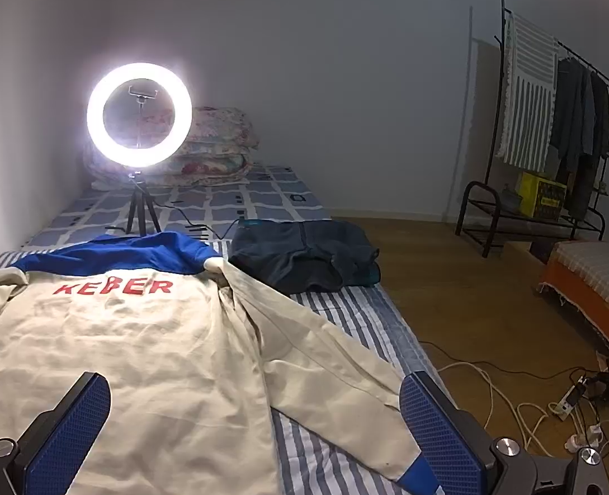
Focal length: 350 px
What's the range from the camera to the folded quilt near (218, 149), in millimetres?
Maybe 1359 millimetres.

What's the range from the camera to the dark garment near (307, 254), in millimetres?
Maybe 711 millimetres.

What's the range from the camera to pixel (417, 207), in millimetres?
Maybe 2310 millimetres.

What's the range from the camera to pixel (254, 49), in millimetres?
Maybe 1685 millimetres.

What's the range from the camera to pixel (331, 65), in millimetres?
Maybe 1816 millimetres.

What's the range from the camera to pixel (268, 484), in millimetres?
Maybe 309 millimetres.

